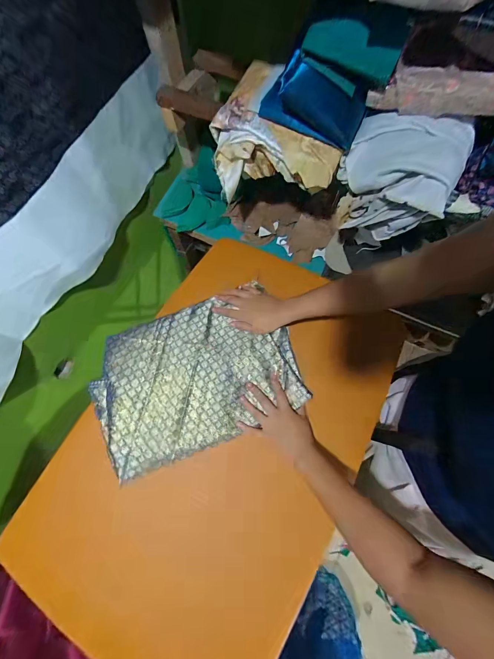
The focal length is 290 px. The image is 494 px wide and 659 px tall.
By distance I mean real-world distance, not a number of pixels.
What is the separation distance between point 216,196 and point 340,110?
429 mm

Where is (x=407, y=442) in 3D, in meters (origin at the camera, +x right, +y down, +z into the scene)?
(0.231, 0.162, 0.414)

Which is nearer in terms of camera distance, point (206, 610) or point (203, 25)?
point (206, 610)

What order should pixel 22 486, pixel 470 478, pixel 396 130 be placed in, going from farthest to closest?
pixel 22 486, pixel 396 130, pixel 470 478

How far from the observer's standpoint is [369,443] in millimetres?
553

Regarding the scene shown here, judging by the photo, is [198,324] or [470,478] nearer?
[470,478]

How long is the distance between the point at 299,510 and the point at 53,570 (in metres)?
0.503

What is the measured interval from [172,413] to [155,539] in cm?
31.3

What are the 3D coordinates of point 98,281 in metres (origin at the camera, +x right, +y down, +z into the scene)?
(-0.474, -0.153, 0.920)

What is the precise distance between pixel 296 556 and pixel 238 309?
1.770ft

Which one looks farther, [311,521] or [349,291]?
[311,521]

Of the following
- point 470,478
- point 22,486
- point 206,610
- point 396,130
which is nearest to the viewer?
point 470,478

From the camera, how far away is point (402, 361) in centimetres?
53.5

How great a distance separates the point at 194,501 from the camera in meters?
0.685

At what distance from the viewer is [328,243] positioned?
0.760m

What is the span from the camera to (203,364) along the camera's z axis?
1.794 feet

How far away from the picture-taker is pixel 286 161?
510 millimetres

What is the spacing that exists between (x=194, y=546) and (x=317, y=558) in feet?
0.859

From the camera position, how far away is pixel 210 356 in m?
0.556

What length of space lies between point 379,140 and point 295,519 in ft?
2.574

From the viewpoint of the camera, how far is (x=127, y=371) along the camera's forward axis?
1.756 feet

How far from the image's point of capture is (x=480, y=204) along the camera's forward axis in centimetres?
49.0

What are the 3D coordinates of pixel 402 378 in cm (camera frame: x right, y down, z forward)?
(28.5, 9.0, 52.9)
